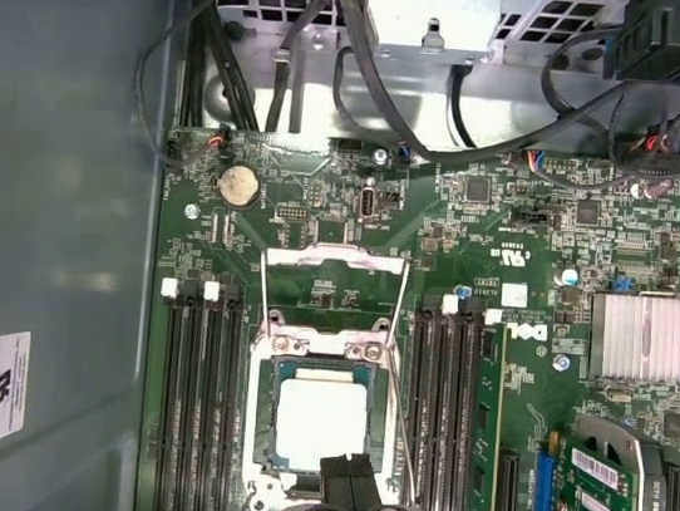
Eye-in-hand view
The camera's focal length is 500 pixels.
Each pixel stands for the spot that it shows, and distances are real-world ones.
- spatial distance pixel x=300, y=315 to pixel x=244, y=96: 122 millimeters
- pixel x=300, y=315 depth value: 253 millimeters
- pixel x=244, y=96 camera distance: 270 millimeters
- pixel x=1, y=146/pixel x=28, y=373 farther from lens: pixel x=28, y=373
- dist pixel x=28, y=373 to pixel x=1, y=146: 68 millimeters
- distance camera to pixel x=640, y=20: 203 millimeters
